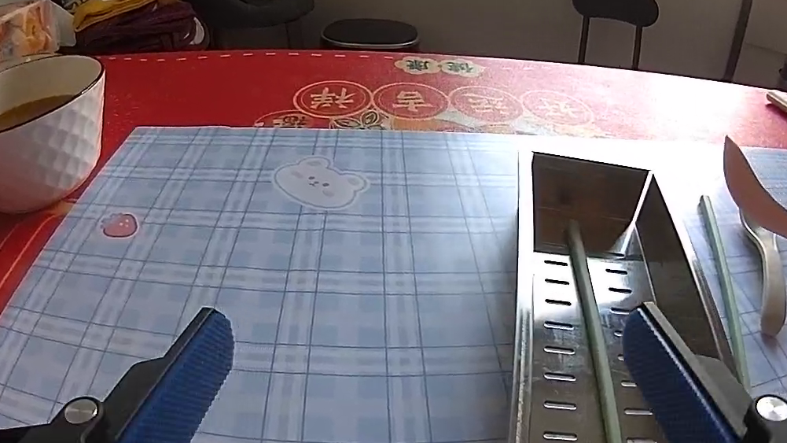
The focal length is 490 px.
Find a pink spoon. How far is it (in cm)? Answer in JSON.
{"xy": [744, 184], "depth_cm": 19.9}
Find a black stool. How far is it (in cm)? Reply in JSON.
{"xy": [347, 35], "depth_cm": 108.3}
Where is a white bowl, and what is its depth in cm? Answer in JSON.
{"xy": [23, 167], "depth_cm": 23.1}
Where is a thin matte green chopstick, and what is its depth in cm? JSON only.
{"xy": [578, 256], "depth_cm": 27.1}
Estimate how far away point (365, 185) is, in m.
0.322
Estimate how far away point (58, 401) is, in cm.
15.3
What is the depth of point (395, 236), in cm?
28.0
